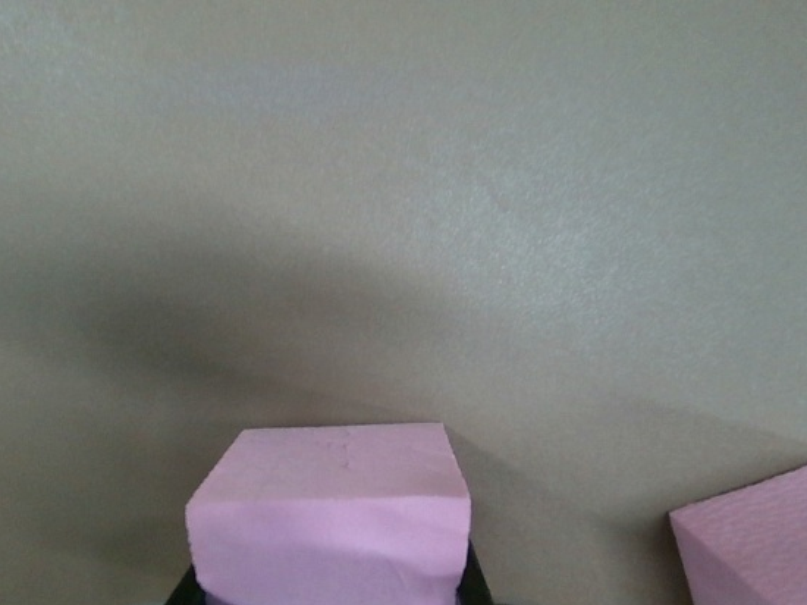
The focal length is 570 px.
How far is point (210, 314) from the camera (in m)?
0.169
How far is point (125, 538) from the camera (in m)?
0.180
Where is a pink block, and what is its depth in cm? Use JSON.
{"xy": [329, 532], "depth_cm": 12.4}
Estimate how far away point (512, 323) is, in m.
0.169
